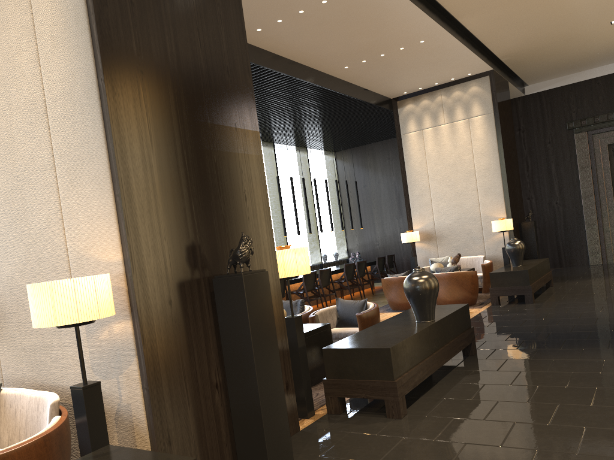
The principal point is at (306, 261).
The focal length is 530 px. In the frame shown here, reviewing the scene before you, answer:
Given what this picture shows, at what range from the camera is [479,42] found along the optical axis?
9104 mm

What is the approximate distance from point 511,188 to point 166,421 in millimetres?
9265

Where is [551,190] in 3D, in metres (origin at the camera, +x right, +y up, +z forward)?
(5.78, 1.68, 12.52)

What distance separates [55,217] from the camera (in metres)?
3.11

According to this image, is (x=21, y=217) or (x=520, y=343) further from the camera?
(x=520, y=343)

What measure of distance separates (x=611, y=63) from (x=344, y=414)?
1129 cm

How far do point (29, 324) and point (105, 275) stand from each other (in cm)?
117

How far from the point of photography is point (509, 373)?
455 centimetres

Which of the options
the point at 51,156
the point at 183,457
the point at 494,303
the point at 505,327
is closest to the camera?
the point at 183,457

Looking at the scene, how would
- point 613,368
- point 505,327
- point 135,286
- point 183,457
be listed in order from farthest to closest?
point 505,327, point 613,368, point 135,286, point 183,457

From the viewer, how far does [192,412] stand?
3.00 meters

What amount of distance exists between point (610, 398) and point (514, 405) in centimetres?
63

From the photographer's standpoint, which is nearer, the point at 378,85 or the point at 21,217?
the point at 21,217

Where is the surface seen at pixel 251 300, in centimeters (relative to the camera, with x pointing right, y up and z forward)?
(-32, -23, 308)

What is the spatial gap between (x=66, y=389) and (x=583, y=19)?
938cm

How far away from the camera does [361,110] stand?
1092cm

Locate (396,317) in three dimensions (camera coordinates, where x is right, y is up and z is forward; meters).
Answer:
(0.86, -0.54, 5.15)

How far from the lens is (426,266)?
11.2 metres

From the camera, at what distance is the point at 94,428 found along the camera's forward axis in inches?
101

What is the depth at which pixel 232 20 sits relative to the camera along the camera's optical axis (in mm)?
3645

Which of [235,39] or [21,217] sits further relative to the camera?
[235,39]

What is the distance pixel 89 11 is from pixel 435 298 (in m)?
3.35

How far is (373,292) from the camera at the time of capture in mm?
12706
